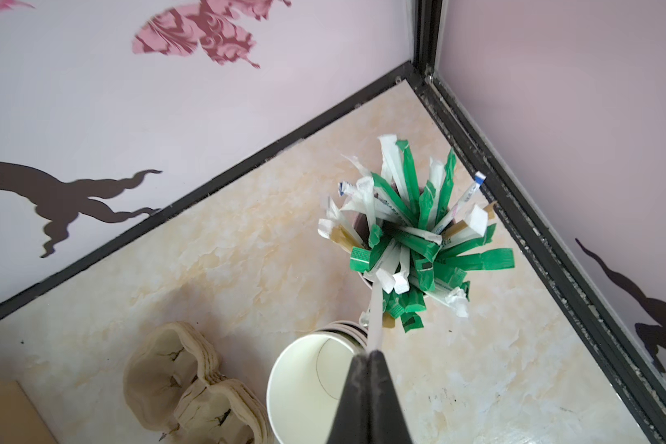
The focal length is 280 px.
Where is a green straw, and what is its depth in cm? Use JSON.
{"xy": [495, 258], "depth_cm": 20.1}
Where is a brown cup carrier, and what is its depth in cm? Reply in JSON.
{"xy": [183, 399], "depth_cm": 34.1}
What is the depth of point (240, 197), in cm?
47.3
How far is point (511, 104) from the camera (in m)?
0.38
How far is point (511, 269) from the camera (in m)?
0.38
